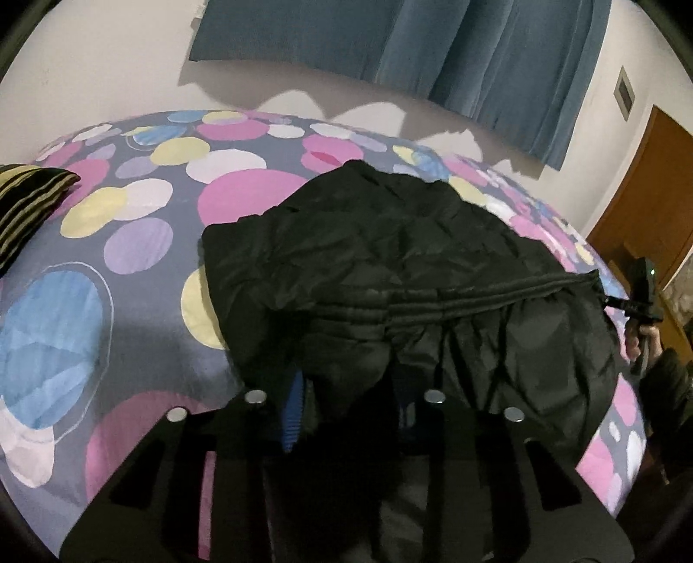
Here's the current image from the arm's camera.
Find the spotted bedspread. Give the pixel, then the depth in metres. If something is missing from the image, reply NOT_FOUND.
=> 143,242, 0.197 m
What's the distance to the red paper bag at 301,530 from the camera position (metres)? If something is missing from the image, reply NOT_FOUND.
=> NOT_FOUND
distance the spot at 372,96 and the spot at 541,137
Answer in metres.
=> 0.717 m.
